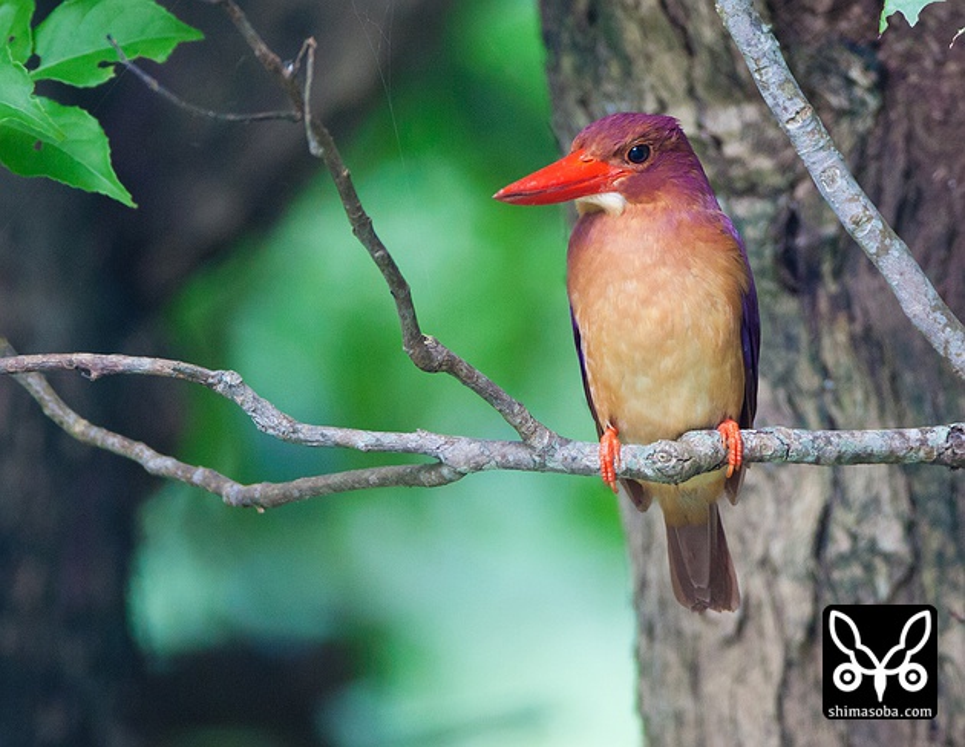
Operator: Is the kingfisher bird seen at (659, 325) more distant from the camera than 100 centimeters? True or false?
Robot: False.
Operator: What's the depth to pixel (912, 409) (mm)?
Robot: 890
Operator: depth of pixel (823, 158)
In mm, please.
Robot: 702
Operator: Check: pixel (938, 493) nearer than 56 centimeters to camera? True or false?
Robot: False.
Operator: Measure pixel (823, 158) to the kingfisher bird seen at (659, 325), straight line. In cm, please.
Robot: 10.6
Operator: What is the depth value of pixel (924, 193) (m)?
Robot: 0.875
